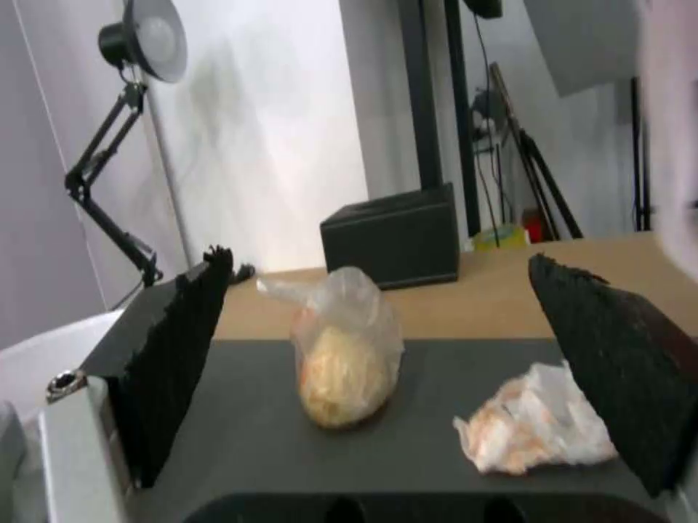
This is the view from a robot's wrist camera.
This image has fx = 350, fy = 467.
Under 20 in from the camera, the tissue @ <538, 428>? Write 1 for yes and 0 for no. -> 1
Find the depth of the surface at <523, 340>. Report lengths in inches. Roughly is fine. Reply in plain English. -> The distance between the lens and the surface at <523, 340> is 12 in.
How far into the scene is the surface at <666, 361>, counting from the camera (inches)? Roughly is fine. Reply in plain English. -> Relative to the camera, the surface at <666, 361> sits at a depth of 3 in.
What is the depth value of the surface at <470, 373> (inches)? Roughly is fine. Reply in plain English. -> Relative to the camera, the surface at <470, 373> sits at a depth of 12 in.
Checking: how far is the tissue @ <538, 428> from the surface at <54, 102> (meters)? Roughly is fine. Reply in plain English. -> Between the tissue @ <538, 428> and the surface at <54, 102>, the distance is 1.27 m.
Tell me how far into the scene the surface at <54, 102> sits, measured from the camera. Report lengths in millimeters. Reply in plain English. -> The surface at <54, 102> is at a depth of 974 mm.
